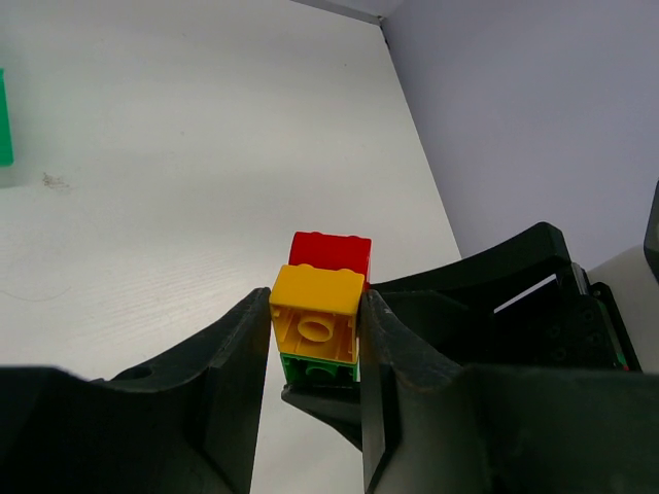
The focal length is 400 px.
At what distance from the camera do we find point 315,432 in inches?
17.92

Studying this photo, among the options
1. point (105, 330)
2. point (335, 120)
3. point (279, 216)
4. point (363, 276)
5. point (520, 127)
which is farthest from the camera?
point (520, 127)

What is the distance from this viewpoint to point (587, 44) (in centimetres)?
59.7

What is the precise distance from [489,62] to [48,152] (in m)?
0.68

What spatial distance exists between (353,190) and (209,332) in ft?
1.71

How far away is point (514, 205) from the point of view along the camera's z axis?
724 mm

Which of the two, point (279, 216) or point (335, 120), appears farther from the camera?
point (335, 120)

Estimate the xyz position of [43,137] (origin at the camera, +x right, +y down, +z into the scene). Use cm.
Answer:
(-24.6, -10.1, 34.7)

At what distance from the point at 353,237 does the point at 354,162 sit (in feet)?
1.58

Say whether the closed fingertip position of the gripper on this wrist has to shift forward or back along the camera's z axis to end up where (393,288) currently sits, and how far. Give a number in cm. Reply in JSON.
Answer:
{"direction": "forward", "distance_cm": 3.9}

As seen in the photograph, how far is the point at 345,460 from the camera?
1.550ft

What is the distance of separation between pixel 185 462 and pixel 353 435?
12.9 cm

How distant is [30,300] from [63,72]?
0.21m

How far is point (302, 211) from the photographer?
0.53 m

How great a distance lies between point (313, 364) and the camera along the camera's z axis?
161 mm

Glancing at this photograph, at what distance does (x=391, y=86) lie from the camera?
2.463 ft

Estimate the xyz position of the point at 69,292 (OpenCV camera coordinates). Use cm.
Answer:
(-21.3, 3.3, 33.2)

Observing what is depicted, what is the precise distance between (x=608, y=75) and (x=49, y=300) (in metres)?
0.76

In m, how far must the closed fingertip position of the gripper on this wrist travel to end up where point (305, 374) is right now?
0.04

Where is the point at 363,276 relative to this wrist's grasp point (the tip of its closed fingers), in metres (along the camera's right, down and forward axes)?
(0.020, -0.008, 0.004)

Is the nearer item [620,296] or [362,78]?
[620,296]

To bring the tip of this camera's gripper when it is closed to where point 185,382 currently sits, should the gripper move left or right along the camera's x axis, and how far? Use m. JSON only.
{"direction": "left", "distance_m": 0.017}

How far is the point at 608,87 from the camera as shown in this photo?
0.59 m

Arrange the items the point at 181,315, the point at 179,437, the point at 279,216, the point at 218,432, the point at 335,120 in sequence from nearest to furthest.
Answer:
the point at 179,437
the point at 218,432
the point at 181,315
the point at 279,216
the point at 335,120

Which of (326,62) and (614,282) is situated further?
(326,62)

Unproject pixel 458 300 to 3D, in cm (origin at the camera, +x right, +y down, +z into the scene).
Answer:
(6.1, 2.1, 18.4)

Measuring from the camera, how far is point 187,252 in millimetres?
410
